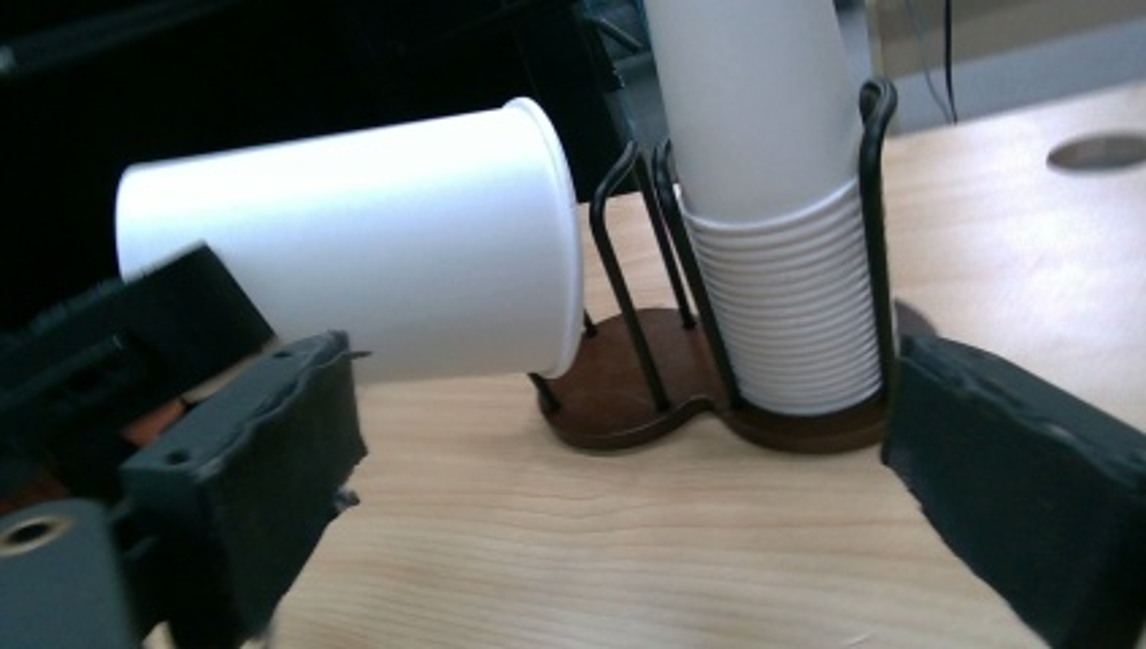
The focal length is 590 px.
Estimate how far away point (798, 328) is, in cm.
23.0
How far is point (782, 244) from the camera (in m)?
0.209
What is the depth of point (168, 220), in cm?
11.9
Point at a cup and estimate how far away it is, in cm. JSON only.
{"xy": [366, 244], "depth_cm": 12.3}
